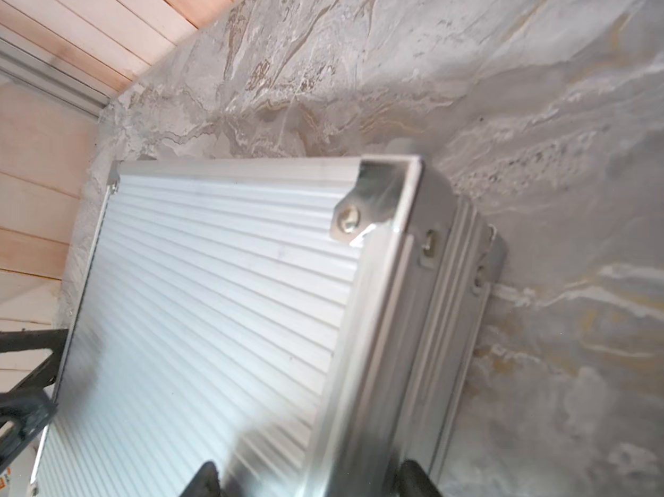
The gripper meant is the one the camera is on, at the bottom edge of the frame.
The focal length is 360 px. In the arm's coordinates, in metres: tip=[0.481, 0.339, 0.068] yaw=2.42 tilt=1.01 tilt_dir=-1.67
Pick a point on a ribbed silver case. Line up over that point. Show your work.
Ribbed silver case: at (287, 287)
Going straight down, the gripper lands at: (313, 482)
Offset right in the image ≈ 0.005 m, after correcting for the viewing angle (in raw pixels, the point is left of the landing spot)
Offset up in the image ≈ 0.046 m
Image right, in the arm's axes = (cos(yaw), sin(yaw)) = (cos(2.42), sin(2.42)) = (-0.751, 0.661)
Image up, in the arm's axes = (-sin(yaw), cos(yaw)) = (-0.661, -0.751)
Move = offset right × image right + offset up × image up = 0.005 × (-0.751, 0.661) + 0.046 × (-0.661, -0.751) = (-0.034, -0.031) m
Target = tip + move = (0.481, 0.339) + (-0.034, -0.031) = (0.447, 0.308) m
Length of the move = √((-0.034)² + (-0.031)²) = 0.046 m
Lined up already (within 0.02 m)? 0.046 ≥ 0.02, so no
